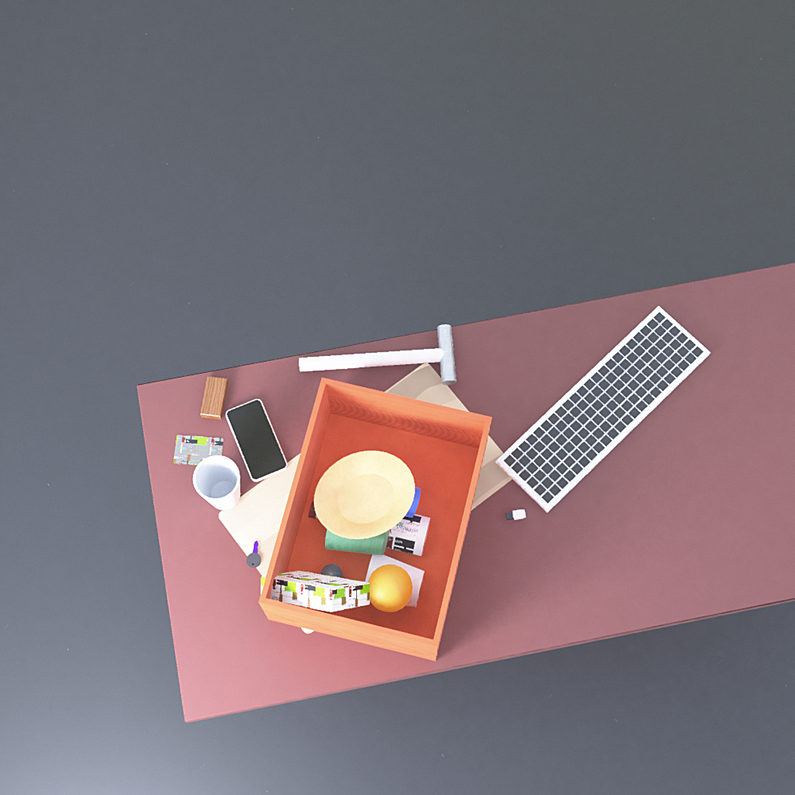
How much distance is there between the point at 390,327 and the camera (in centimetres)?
330.6

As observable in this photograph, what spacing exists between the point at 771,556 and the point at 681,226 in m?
1.219

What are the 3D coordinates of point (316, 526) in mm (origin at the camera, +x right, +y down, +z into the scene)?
(-145, 231, 2417)

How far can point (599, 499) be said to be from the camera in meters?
2.434

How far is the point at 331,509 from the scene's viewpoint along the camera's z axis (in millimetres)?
2289

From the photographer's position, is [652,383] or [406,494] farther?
[652,383]

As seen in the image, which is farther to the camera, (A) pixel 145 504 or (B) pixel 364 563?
(A) pixel 145 504

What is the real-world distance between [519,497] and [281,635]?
49.0 cm

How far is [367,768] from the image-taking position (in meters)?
2.973

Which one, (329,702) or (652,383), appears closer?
(652,383)

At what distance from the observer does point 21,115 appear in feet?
11.482

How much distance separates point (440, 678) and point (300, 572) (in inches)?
32.64

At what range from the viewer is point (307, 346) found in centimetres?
329.1

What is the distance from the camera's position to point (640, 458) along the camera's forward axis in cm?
245.8

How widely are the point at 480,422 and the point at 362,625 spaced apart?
1.317 feet

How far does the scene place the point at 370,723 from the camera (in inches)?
118.27

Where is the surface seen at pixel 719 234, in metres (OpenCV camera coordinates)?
(0.803, -0.408, 3.381)
